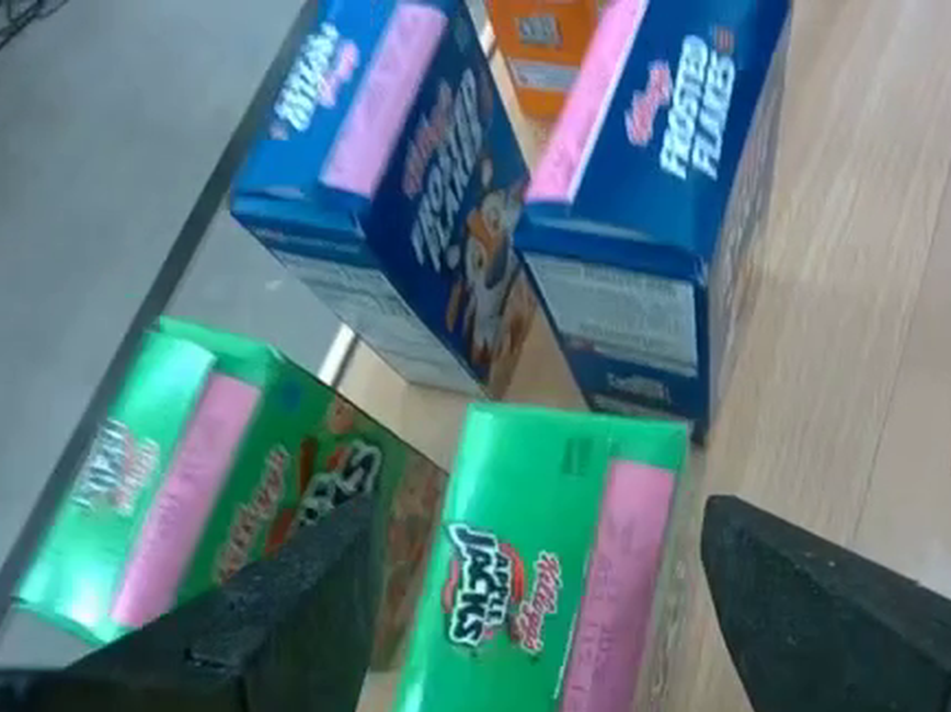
Query: fingertips to the green cereal box at [235, 450] under 0.1 meters?
Result: yep
